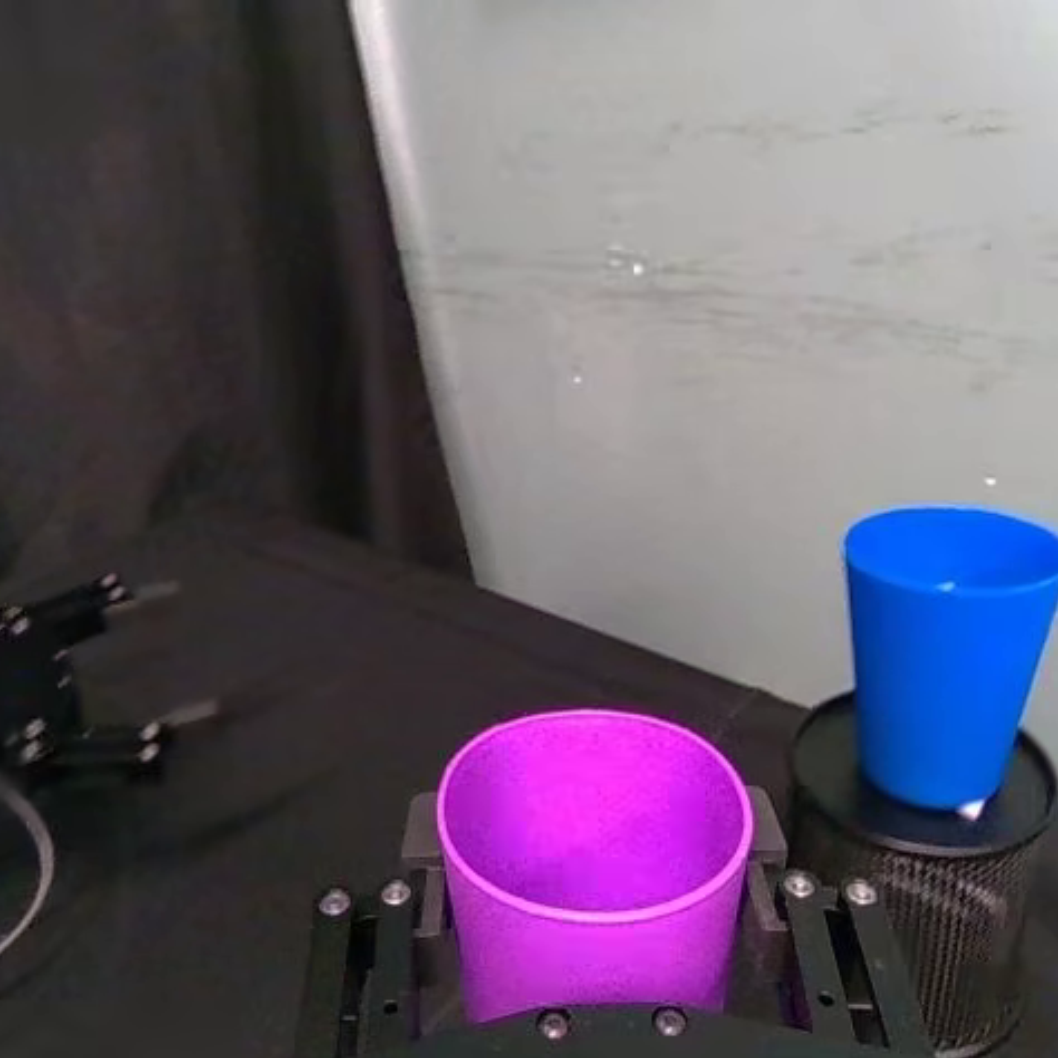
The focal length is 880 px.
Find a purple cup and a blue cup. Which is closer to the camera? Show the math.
Purple cup: at (594, 826), depth ≈ 16.9 cm
Blue cup: at (985, 612), depth ≈ 23.4 cm
Compare the depths: 16.9 < 23.4
Answer: purple cup
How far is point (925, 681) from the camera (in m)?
0.251
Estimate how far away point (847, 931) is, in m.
0.138
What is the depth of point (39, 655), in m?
0.368
